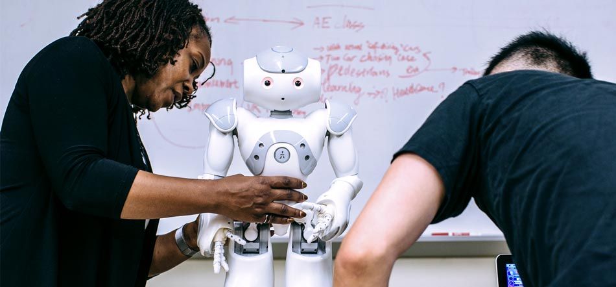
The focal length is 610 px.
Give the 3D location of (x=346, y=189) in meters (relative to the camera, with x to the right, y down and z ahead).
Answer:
(0.08, 0.10, 1.35)

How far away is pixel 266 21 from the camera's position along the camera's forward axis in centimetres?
197

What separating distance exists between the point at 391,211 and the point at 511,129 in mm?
177

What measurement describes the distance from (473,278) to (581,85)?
132cm

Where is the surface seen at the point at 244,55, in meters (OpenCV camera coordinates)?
(-0.20, -0.28, 1.96)

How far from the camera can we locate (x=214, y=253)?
4.27ft

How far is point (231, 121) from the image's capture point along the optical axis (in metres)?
1.36

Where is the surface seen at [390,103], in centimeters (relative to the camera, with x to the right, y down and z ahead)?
(27, -13, 197)

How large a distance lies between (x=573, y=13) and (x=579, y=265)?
63.9 inches

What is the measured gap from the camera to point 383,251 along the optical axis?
694 millimetres

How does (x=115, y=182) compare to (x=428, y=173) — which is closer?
(x=428, y=173)

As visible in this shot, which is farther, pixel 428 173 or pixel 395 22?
pixel 395 22

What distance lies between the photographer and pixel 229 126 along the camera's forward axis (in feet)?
4.44

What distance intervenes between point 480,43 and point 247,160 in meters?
1.02

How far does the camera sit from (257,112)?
1.96 meters

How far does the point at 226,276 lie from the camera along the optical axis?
1348 mm

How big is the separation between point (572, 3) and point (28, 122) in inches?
68.3

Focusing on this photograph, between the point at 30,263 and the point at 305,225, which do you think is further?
the point at 305,225

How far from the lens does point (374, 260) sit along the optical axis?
70 cm

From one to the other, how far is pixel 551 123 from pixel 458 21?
1361 millimetres

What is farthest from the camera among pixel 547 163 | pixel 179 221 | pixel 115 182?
pixel 179 221

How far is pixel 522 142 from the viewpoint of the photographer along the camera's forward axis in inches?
28.4

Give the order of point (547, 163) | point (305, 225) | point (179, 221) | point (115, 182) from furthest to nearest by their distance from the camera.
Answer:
point (179, 221) > point (305, 225) > point (115, 182) > point (547, 163)
